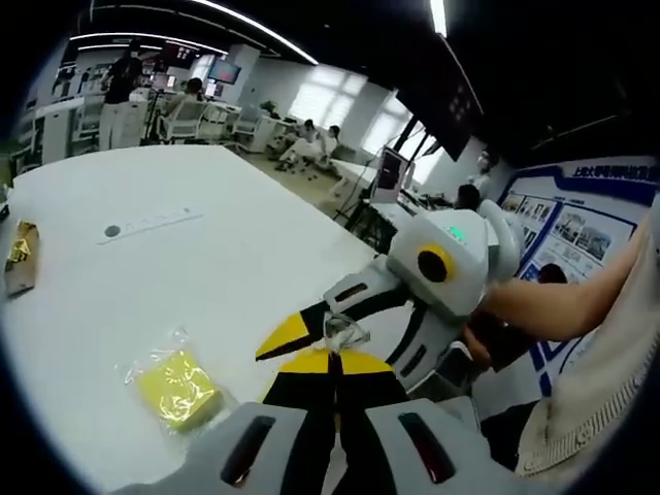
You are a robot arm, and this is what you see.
Guess how far the point at (257,244) is from the lens. A rough figure will do.

50 cm

From this vantage point, how far off is the point at (497,186)? A rough figure will do.

338 cm

Taking depth into account, what's the distance between the point at (257,244) and the point at (442,156)? A rough figure will do.

452 cm

In this image, which is closer: the point at (342,201) or the point at (294,77)?

the point at (342,201)

Give the depth of the point at (451,123) relative to the camera. A rough figure will do.

75 cm

What is the Euclidean distance between the point at (342,201) and the point at (329,123)? A rough figure will do.

246 cm

how far the point at (294,77) from the point at (497,186)
A rough figure will do.

546 cm

Of the point at (329,123) and the point at (442,156), which lies nearer to the camera?

the point at (442,156)

